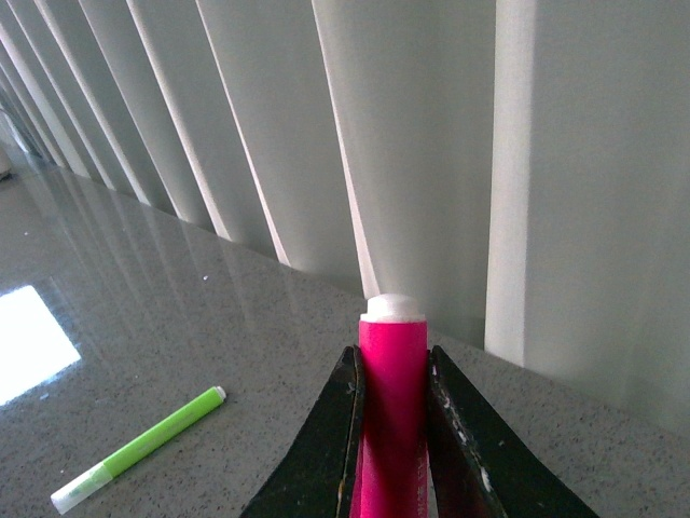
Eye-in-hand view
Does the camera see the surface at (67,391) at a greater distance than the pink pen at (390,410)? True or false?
true
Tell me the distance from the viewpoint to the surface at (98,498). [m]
~0.310 m
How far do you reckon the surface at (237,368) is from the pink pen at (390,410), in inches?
~13.4 in
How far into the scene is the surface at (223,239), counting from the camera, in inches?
~25.1 in
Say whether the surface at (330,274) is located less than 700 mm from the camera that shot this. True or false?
true
